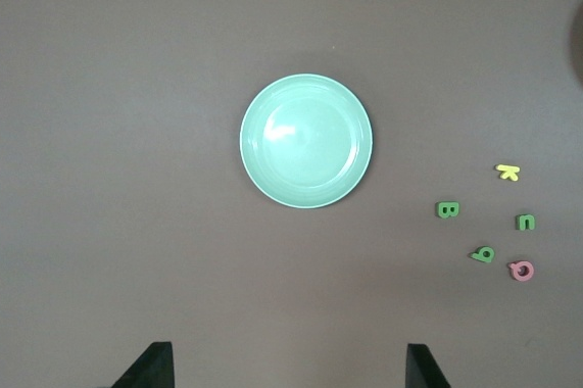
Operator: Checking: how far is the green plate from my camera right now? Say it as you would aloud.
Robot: sixty-one centimetres
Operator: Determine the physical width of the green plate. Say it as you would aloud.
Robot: twenty centimetres
